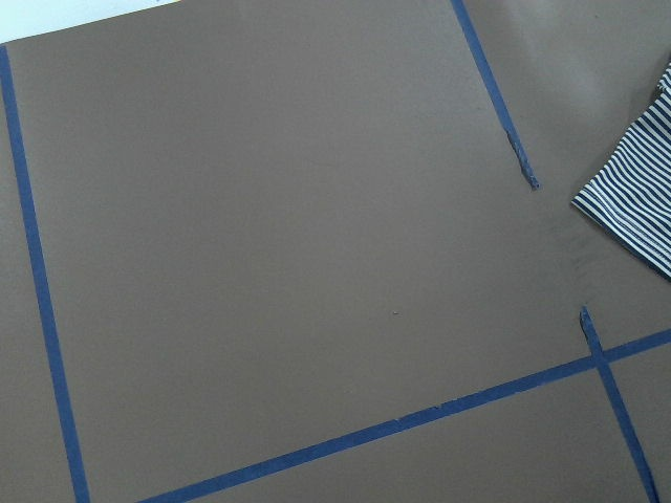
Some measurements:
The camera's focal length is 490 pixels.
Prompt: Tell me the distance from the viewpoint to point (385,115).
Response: 42.1 cm

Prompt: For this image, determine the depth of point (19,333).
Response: 37.5 cm

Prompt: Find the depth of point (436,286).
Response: 39.1 cm

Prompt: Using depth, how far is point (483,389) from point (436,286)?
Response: 8.6 cm

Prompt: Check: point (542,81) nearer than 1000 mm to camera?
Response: yes

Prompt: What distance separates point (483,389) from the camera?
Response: 37.6 cm

